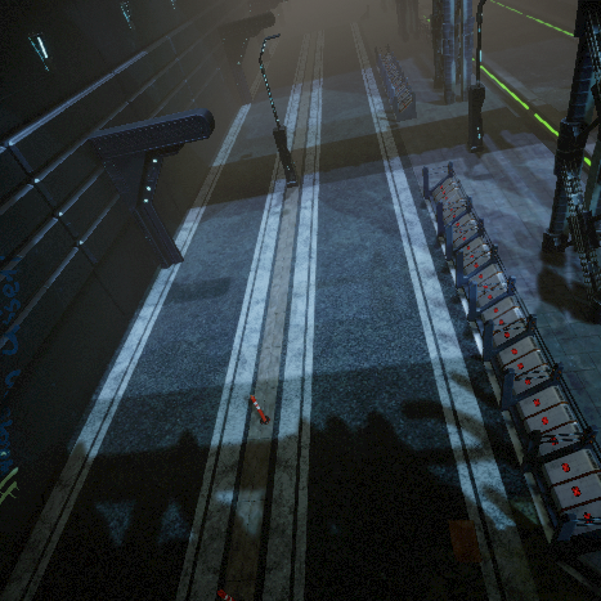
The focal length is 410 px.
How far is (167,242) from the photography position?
14.5 meters

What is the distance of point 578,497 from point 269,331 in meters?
7.49

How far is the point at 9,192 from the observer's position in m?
9.24

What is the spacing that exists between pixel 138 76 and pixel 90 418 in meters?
12.0

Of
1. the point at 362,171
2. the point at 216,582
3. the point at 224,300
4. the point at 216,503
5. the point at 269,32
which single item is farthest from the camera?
the point at 269,32

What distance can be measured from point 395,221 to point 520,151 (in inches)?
244

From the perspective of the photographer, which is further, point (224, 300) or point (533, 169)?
point (533, 169)

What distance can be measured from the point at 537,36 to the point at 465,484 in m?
33.5

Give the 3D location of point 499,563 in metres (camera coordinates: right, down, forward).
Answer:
(3.11, 4.04, 6.62)

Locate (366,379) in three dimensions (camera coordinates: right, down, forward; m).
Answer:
(1.53, 1.77, 9.60)

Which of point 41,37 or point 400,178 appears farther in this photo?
point 400,178

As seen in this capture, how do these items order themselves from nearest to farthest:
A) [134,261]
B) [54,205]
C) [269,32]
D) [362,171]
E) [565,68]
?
1. [54,205]
2. [134,261]
3. [362,171]
4. [565,68]
5. [269,32]

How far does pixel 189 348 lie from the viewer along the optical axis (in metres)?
11.8

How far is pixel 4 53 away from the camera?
9617 millimetres

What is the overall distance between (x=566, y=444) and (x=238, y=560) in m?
5.96

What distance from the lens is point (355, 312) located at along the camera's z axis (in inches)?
440

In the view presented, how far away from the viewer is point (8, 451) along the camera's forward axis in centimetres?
889

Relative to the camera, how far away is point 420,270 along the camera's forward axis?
38.4 ft

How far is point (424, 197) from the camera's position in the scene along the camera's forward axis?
1434cm

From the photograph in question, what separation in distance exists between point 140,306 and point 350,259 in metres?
6.99

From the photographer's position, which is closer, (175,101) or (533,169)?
(533,169)

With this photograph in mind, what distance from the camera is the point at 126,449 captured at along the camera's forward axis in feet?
32.5

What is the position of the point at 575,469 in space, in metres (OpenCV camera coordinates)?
(4.44, 2.69, 6.68)
